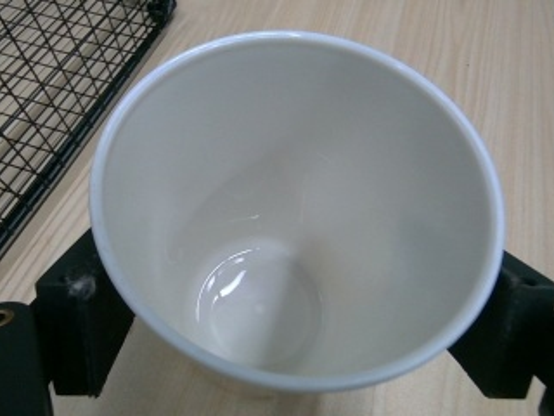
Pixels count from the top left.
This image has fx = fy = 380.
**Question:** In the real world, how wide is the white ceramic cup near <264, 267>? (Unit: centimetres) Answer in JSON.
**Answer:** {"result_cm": 5.9}

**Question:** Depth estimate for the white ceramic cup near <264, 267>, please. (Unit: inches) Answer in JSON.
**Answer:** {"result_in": 5.5}

